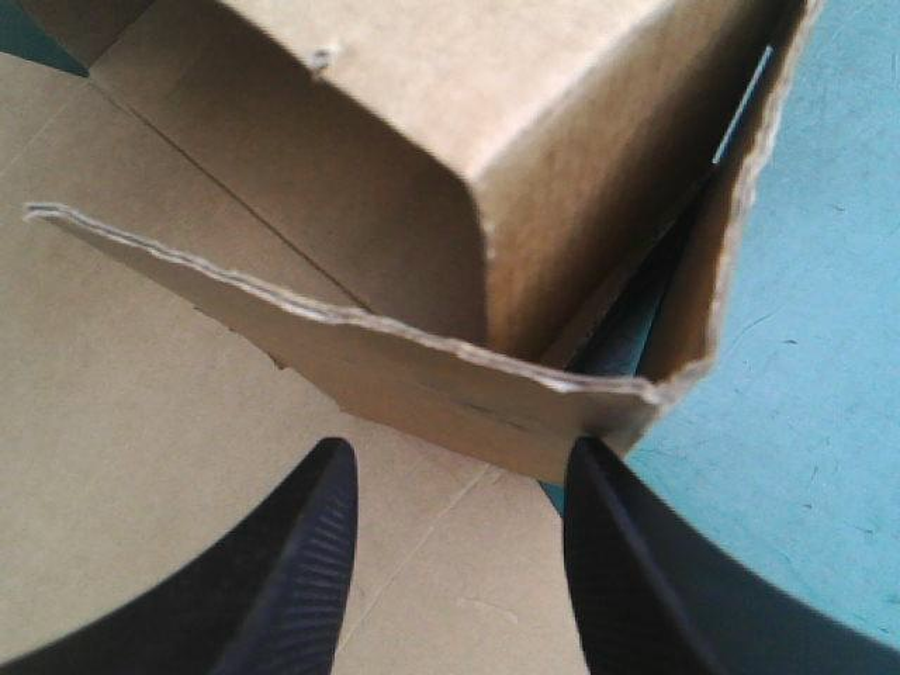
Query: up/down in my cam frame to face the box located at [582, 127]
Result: up
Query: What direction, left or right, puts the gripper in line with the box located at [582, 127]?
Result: right
